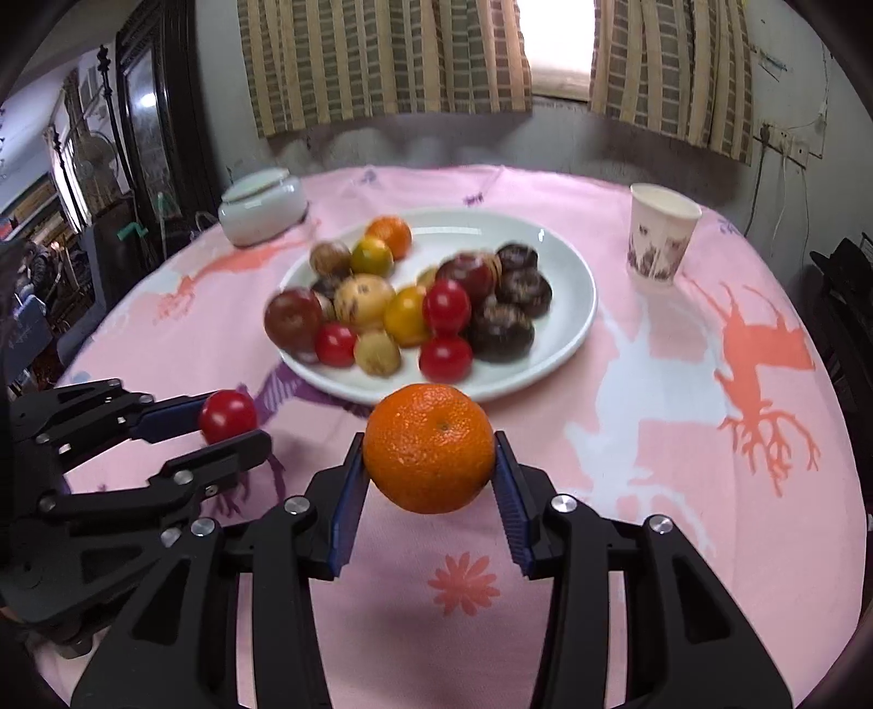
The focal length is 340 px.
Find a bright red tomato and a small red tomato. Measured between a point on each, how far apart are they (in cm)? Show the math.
Bright red tomato: at (334, 341), depth ≈ 21.2 cm
Small red tomato: at (447, 358), depth ≈ 19.4 cm
Gap in the image plane ≈ 7.3 cm
Depth gap = 21.2 - 19.4 = 1.8 cm
Straight-line distance = sqrt(gap in the image plane^2 + depth gap^2) = sqrt(7.3^2 + 1.8^2) = 7.5 cm
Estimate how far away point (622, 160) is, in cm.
70.3
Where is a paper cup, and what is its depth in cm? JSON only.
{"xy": [665, 217], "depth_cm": 20.8}
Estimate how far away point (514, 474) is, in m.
0.089
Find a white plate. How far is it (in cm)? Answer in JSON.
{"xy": [441, 232], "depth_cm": 33.3}
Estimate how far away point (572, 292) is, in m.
0.240
